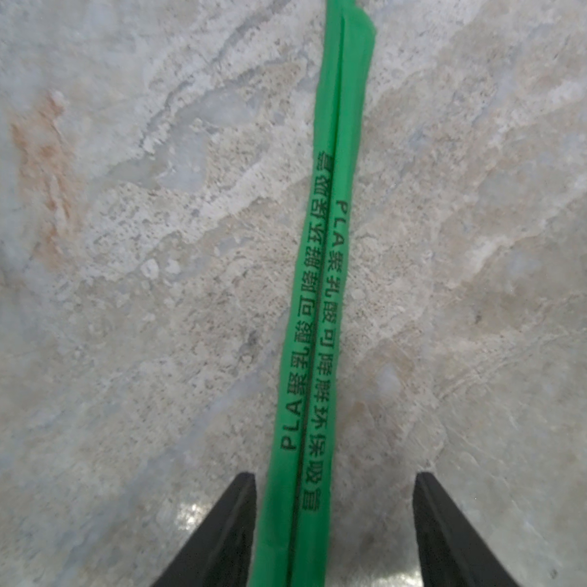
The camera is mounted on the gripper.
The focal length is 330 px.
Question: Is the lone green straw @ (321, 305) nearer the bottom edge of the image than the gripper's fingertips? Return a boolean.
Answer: False

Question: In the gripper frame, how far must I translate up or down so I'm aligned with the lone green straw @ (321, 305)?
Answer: 3.9 centimetres up

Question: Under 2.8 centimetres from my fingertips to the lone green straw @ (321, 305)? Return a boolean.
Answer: False

